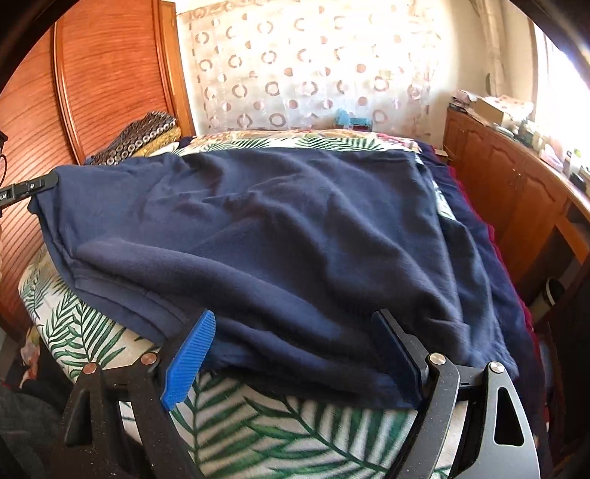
am i right that the surface at (440, 252) is further from camera than the surface at (265, 54) Answer: No.
What's the camera depth reading for the surface at (389, 125)? No need to be exact. Answer: In this image, the depth of the surface at (389, 125) is roughly 6 feet.
Give me the range from the camera to the surface at (358, 134). No need to be exact. Answer: In this image, the depth of the surface at (358, 134) is roughly 4 feet.
